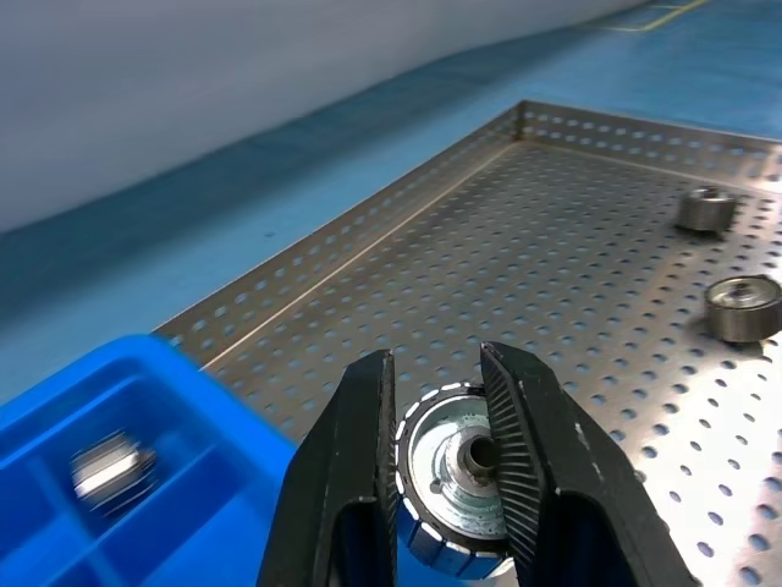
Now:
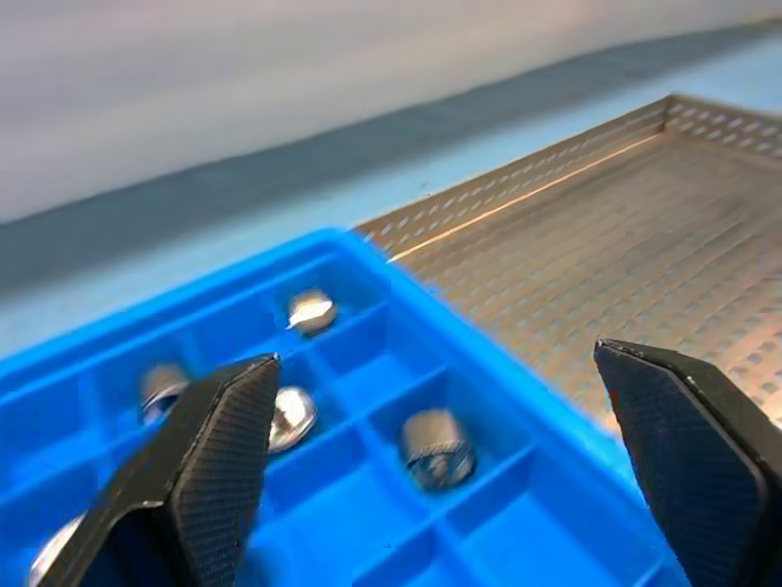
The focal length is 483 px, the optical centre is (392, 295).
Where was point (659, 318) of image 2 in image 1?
[560, 369]
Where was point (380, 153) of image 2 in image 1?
[217, 200]
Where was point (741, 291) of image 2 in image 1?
[635, 317]
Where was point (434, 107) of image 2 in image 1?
[277, 136]
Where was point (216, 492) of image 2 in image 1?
on the gripper
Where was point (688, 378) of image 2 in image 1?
on the gripper
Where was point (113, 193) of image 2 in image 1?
out of view
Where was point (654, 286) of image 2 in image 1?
[546, 327]
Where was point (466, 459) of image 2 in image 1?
out of view
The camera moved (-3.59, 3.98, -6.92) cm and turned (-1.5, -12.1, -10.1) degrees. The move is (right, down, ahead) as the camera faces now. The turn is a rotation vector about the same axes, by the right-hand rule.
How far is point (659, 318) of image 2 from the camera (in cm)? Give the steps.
In image 1: (560, 369)
Lens distortion: small
With the camera's turn undone = (560, 369) rotated by (1.5, 12.1, 10.1) degrees = (667, 403)
Parallax in y = 403 - 318 = 85 px
Pixels from centre = 403 - 295 = 108 px
Depth = (focal length * move down - pixels from centre * move ahead) / parallax = (483 * 3.98 - 108 * (-6.92)) / 85 = (1922.34 - (-747.36)) / 85 = 2669.7 / 85 = 31.4 cm
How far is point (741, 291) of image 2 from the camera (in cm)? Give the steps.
In image 1: (635, 317)
Lens distortion: small
With the camera's turn undone = (635, 317) rotated by (1.5, 12.1, 10.1) degrees = (771, 365)
Parallax in y = 365 - 291 = 74 px
Pixels from centre = 365 - 295 = 70 px
Depth = (focal length * move down - pixels from centre * move ahead) / parallax = (483 * 3.98 - 70 * (-6.92)) / 74 = (1922.34 - (-484.4)) / 74 = 2406.74 / 74 = 32.5 cm
